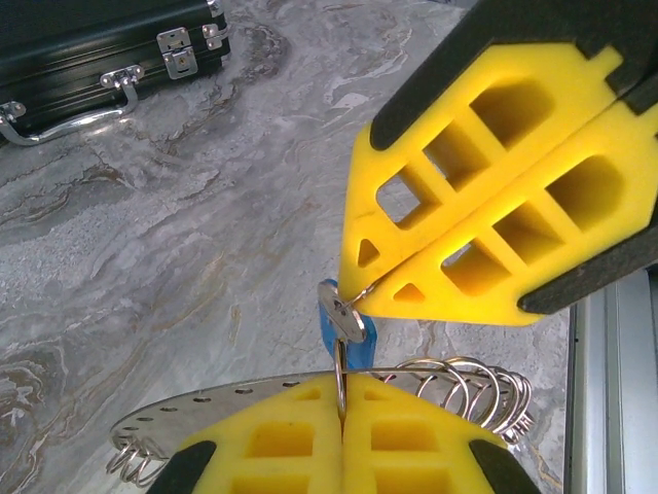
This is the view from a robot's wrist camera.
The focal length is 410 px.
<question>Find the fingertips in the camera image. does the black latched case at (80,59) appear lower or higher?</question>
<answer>In the camera image, the black latched case at (80,59) appears higher than the fingertips.</answer>
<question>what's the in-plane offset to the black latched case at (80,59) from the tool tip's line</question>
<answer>The lateral and vertical move bringing the gripper in line with the black latched case is 20.3 centimetres left and 7.0 centimetres up.</answer>
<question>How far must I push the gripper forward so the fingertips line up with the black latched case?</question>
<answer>Only counting the approach direction, the black latched case is forward of the fingertip plane by 27.5 centimetres.</answer>
